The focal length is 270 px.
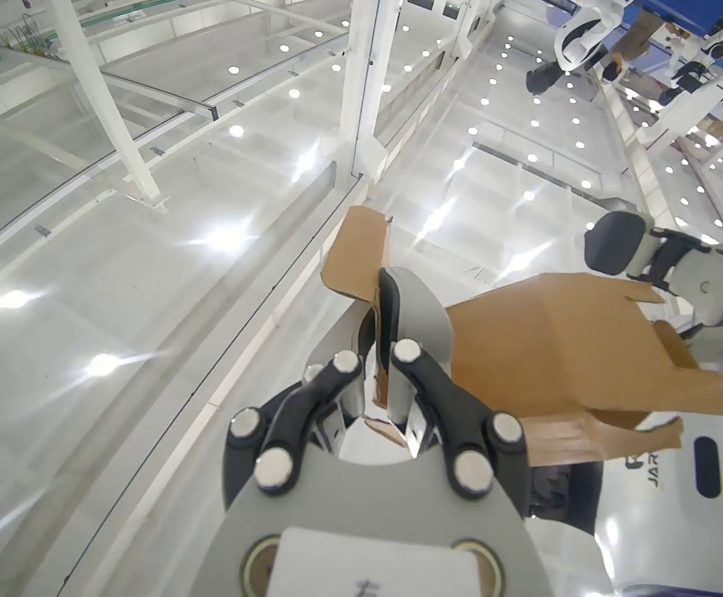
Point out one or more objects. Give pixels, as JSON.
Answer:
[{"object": "cardboard panel", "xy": [542, 350]}]

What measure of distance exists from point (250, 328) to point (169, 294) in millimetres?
1198

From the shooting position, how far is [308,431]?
0.070 m

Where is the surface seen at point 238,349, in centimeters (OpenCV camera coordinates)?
(-189.5, 86.4, 381.5)

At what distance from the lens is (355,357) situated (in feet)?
0.282

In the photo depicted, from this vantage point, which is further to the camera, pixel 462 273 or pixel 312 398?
pixel 462 273

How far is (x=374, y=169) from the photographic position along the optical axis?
5.103 metres

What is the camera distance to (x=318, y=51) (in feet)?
19.234

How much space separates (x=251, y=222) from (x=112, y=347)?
8.359 feet

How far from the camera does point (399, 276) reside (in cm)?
11.1

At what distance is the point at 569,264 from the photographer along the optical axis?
15.159 feet

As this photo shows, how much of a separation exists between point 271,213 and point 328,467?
492.2 centimetres

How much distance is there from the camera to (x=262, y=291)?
14.003ft

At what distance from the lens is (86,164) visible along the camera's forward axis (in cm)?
347.6

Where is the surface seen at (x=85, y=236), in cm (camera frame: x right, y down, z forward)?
(-405.8, -73.5, 349.6)

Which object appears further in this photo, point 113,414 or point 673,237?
point 113,414

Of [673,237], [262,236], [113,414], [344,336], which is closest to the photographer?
[344,336]

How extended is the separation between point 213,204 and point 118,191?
1273mm
